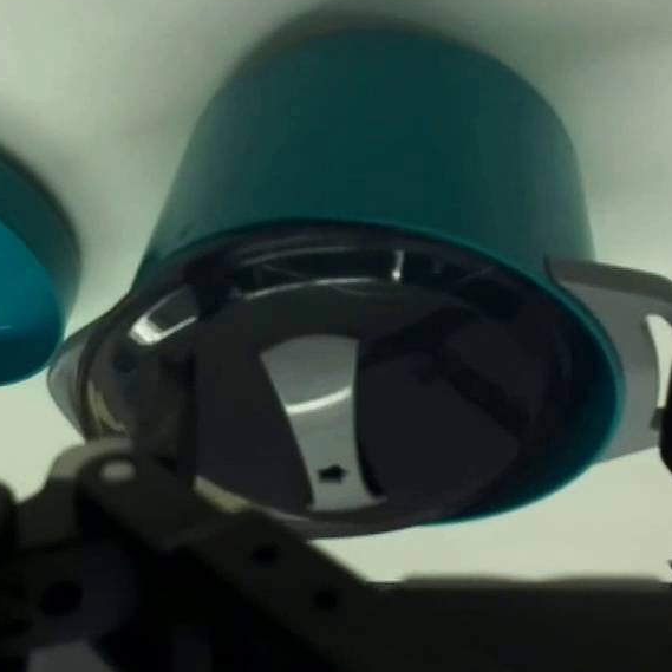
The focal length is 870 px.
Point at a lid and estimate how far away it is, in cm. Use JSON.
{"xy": [350, 369], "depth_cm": 17.3}
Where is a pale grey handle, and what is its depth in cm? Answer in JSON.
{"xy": [627, 295], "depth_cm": 16.3}
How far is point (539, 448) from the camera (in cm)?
19.8
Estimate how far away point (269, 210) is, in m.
0.164
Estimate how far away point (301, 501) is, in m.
0.211
